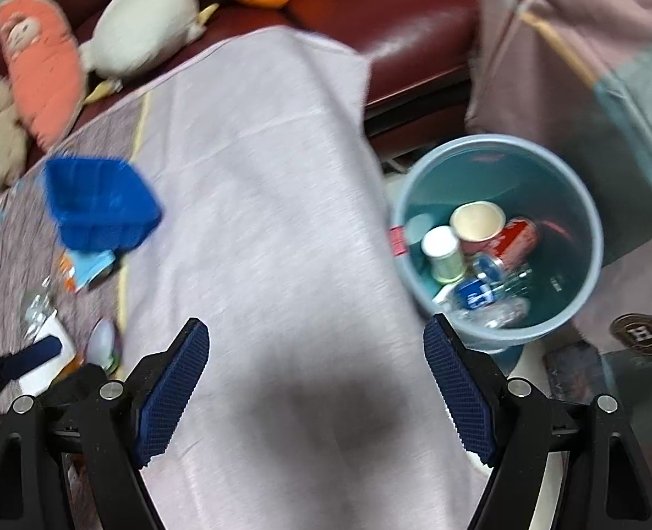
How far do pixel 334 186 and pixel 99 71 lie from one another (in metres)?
0.673

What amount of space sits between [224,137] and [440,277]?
0.371 meters

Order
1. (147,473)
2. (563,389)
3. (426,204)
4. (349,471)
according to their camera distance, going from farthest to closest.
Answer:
1. (563,389)
2. (426,204)
3. (147,473)
4. (349,471)

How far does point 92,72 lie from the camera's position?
2.246 ft

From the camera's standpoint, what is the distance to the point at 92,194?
0.355m

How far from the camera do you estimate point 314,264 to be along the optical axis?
0.275m

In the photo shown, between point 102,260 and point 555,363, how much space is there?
0.780 m

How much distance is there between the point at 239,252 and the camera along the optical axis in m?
0.297

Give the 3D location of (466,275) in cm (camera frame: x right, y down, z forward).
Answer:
(21.4, 1.9, 48.7)

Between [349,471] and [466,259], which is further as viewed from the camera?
[466,259]

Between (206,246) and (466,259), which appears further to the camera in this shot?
(466,259)

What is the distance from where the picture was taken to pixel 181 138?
0.381m

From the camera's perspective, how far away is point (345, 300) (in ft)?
0.846

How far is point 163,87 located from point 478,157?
0.488 m

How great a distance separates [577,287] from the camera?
27.9 cm

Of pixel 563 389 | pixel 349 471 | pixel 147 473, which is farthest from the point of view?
pixel 563 389

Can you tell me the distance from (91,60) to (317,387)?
103.1 cm

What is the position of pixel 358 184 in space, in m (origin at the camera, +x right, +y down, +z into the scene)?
(0.031, -0.075, 0.309)

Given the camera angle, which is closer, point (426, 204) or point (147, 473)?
point (147, 473)

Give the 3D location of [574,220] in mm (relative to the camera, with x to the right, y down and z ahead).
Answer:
(290, -43, 313)

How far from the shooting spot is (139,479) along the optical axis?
0.051m

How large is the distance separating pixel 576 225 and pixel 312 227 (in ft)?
0.991

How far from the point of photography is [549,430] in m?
0.059
